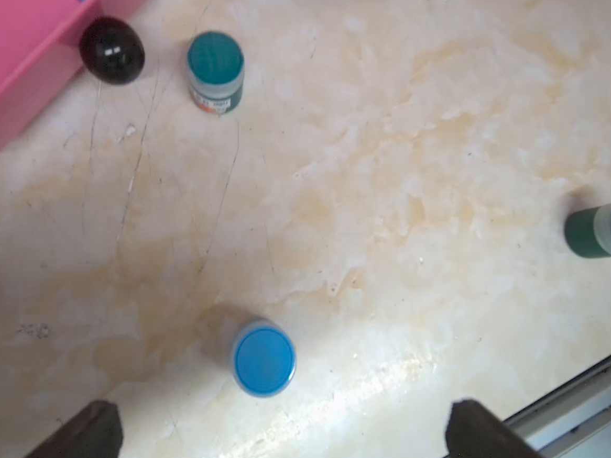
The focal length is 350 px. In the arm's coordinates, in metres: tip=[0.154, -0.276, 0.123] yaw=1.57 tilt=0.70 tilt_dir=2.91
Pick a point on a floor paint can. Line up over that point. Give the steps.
Floor paint can: pixel (264, 360)
Going straight down, the gripper lands at: (249, 368)
Gap right in the picture ≈ 0.008 m
Gap up in the picture ≈ 0.003 m
Picture right, in the arm's axes = (cos(yaw), sin(yaw)) = (cos(1.57), sin(1.57)) = (0.001, 1.000)
Picture up, in the arm's axes = (-sin(yaw), cos(yaw)) = (-1.000, 0.001)
Move = gap right × picture right + gap up × picture up = 0.008 × (0.001, 1.000) + 0.003 × (-1.000, 0.001) = (-0.003, 0.008) m
Goal = tip + move = (0.154, -0.276) + (-0.003, 0.008) = (0.151, -0.268) m
Length of the move = √((-0.003)² + 0.008²) = 0.009 m
Lined up before moving (within 0.02 m)? 0.009 < 0.02, so yes
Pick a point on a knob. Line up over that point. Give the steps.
Knob: pixel (112, 52)
Going straight down, the gripper lands at: (249, 368)
Gap right in the picture ≈ -0.070 m
Gap up in the picture ≈ 0.143 m
Picture right, in the arm's axes = (cos(yaw), sin(yaw)) = (cos(1.57), sin(1.57)) = (0.001, 1.000)
Picture up, in the arm's axes = (-sin(yaw), cos(yaw)) = (-1.000, 0.001)
Move = gap right × picture right + gap up × picture up = -0.070 × (0.001, 1.000) + 0.143 × (-1.000, 0.001) = (-0.143, -0.070) m
Goal = tip + move = (0.154, -0.276) + (-0.143, -0.070) = (0.011, -0.346) m
Length of the move = √((-0.143)² + (-0.070)²) = 0.159 m
Lined up before moving (within 0.02 m)? 0.159 ≥ 0.02, so no
